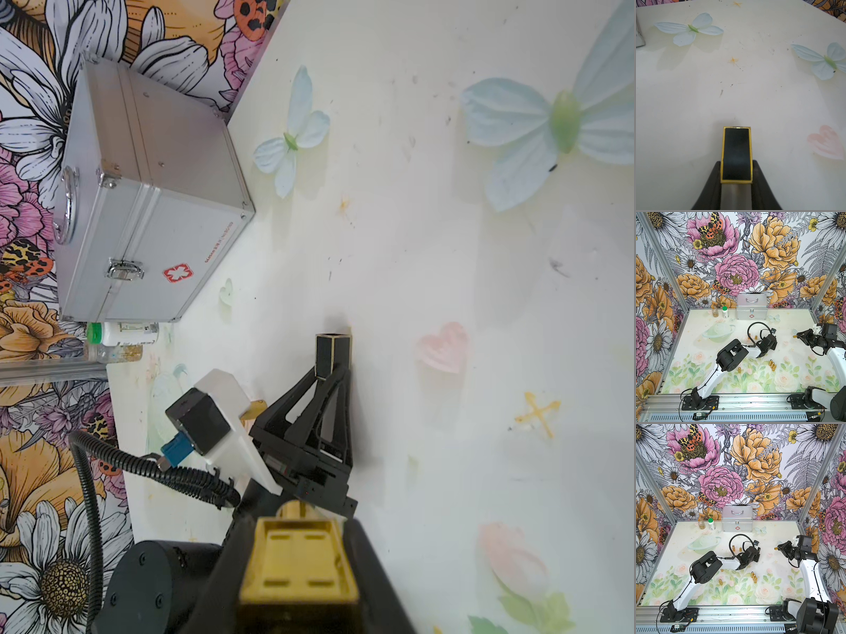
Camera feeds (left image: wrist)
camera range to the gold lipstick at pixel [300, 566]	7.3 cm
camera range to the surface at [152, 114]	37.7 cm
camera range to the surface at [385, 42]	29.6 cm
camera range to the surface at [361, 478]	31.1 cm
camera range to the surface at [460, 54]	25.4 cm
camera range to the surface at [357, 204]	31.6 cm
